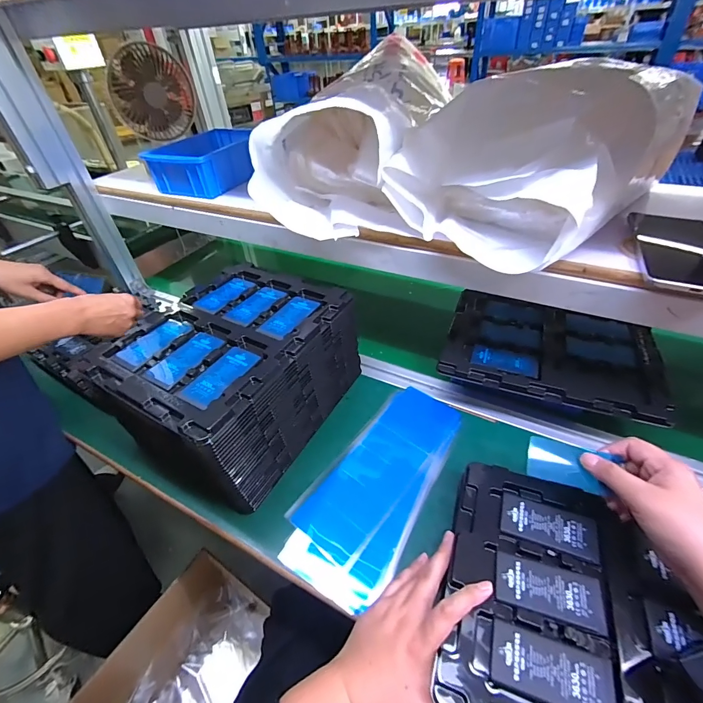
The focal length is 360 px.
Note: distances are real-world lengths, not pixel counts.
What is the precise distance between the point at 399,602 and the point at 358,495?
13.3 cm

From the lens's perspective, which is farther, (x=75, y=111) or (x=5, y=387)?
(x=75, y=111)

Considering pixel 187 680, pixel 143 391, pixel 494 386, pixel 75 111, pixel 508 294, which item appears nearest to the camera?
pixel 143 391

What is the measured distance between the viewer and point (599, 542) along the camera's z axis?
0.356 meters

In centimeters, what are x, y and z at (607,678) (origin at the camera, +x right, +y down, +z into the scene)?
(20.0, 25.6, 28.4)

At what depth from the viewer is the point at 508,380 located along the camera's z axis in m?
0.484

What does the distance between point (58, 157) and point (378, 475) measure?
0.769 metres

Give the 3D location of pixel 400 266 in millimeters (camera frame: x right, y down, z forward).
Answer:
(66, -114, 486)

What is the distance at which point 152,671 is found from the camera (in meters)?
0.785

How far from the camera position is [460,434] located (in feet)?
1.679

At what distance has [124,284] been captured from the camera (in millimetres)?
814

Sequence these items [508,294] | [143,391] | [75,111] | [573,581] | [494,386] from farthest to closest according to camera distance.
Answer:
1. [75,111]
2. [494,386]
3. [508,294]
4. [143,391]
5. [573,581]

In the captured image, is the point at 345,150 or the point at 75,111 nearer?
the point at 345,150

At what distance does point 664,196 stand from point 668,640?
0.531m

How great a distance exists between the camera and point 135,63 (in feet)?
2.101

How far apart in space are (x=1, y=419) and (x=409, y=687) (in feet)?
1.857

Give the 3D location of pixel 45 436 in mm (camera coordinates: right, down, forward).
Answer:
(-440, 122, 523)

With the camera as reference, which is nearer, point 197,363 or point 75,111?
point 197,363

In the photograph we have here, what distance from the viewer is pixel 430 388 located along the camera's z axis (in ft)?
1.918

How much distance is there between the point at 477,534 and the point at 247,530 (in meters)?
0.263

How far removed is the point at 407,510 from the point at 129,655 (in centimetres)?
74.3

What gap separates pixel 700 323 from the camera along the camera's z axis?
36.7 centimetres

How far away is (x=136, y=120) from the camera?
66.4 cm
